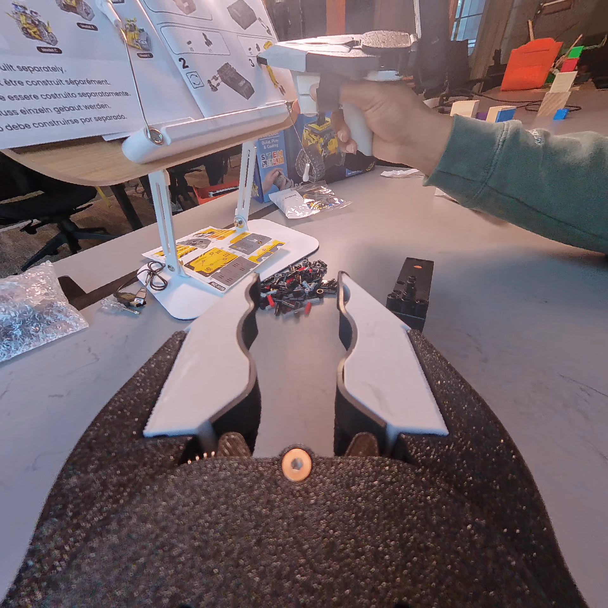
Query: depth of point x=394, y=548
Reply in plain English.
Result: It's roughly 1.6 in from the lens.
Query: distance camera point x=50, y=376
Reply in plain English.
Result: About 9.1 in.
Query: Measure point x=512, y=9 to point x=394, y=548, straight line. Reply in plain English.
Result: About 261.6 in apart.
